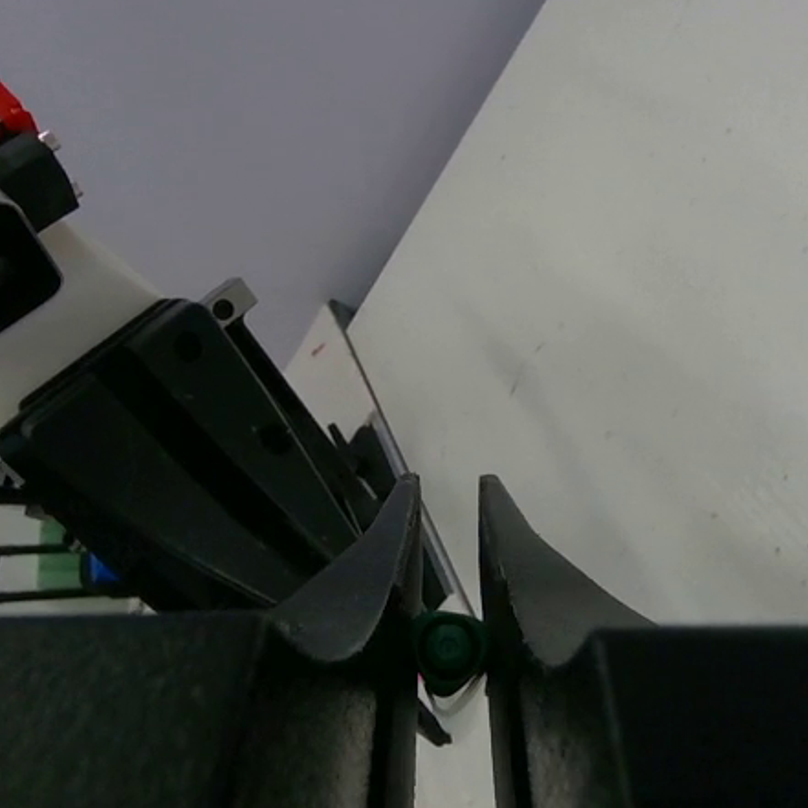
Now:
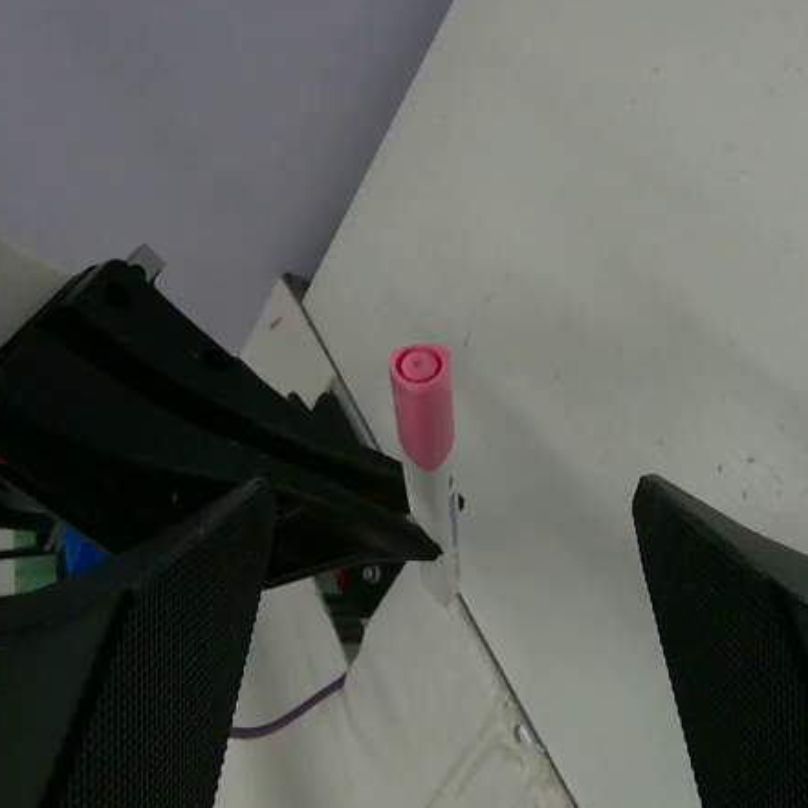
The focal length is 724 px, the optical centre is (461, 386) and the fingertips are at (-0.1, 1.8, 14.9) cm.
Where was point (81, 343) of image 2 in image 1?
[134, 398]
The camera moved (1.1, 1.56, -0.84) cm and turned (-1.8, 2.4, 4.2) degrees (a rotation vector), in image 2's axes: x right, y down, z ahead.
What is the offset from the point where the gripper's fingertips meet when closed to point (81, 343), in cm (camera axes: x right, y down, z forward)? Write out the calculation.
Match in image 1: (134, 398)
Lens distortion: small
With the camera's turn undone = (134, 398) rotated by (1.8, -2.4, -4.2) degrees = (98, 401)
Shift in y = 401 - 343 = 58 px
Pixels from centre = 401 - 386 = 15 px
Depth = (focal length * move down - pixels from centre * move ahead) / shift = (724 * 1.56 - 15 * (-0.84)) / 58 = (1129.44 - (-12.6)) / 58 = 1142.04 / 58 = 19.7 cm
Right of the camera ≈ -10.5 cm
Down from the camera ≈ -1.2 cm
Offset = (right, down, depth) - fingertips = (-10.5, -1.2, 19.7) - (-0.1, 1.8, 14.9) = (-10.4, -3.0, 4.8) cm
Between the fingers? no
